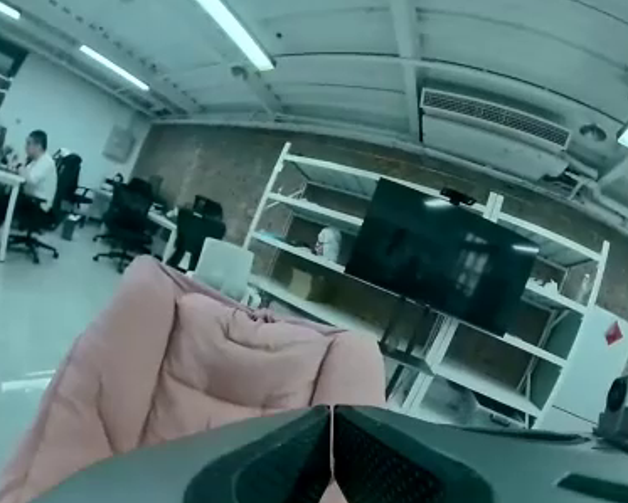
Work out how far pixel [453, 150] is from the camera's viewpoint. (Unit: meters)
Answer: 2.36
Looking at this photo, what's the depth of pixel [266, 103]? (Unit: meters)
Answer: 3.33
Say the depth of pixel [398, 116]. (Unit: meters)
Answer: 2.73
Looking at this photo, is pixel [334, 148] farther from the camera than pixel [219, 185]?
Answer: No.
Is pixel [248, 184] less than 7 m away from where the picture was taken?
Answer: Yes.
How far is pixel [529, 271] from me, looking through this camera? (Unit: meters)
Answer: 1.41
